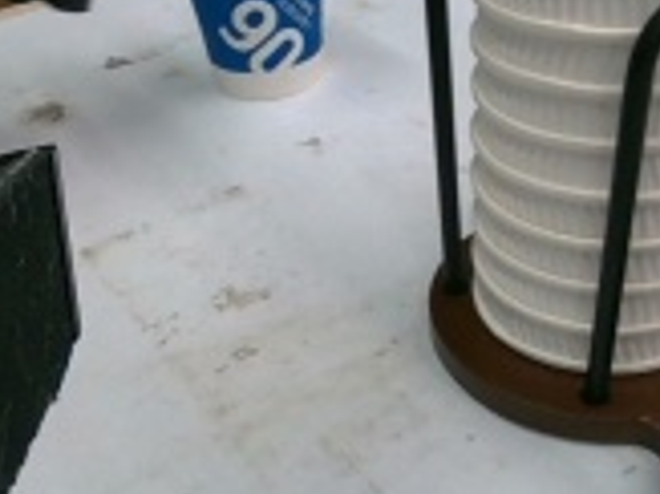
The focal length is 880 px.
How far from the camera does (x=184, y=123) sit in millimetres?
445

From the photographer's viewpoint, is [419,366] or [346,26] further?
[346,26]

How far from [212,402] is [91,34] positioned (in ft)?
1.169

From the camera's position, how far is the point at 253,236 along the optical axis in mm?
355

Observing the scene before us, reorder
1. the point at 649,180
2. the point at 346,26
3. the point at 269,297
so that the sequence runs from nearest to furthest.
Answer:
the point at 649,180, the point at 269,297, the point at 346,26

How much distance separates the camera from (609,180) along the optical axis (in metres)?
0.220

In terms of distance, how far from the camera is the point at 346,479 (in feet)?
0.819

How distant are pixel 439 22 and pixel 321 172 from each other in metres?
0.152

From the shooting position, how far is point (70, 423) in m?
0.280

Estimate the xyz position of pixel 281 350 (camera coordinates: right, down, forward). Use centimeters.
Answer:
(-1.7, 3.5, 29.8)

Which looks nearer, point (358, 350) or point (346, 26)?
point (358, 350)

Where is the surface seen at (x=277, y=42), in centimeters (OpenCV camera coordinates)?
(-2.6, -10.1, 43.7)

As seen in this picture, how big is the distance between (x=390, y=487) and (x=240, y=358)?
0.246 ft

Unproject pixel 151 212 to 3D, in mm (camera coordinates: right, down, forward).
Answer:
(-77, -15, 378)

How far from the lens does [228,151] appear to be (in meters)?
0.417

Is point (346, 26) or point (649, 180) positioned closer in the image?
point (649, 180)

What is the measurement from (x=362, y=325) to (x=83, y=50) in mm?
324

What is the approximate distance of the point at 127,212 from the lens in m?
0.380

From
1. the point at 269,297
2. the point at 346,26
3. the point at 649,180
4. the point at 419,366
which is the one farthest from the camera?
the point at 346,26

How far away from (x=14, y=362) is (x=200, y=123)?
0.362m

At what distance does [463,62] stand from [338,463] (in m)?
0.281

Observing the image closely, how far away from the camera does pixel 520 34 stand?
214 millimetres

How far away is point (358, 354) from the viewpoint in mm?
292
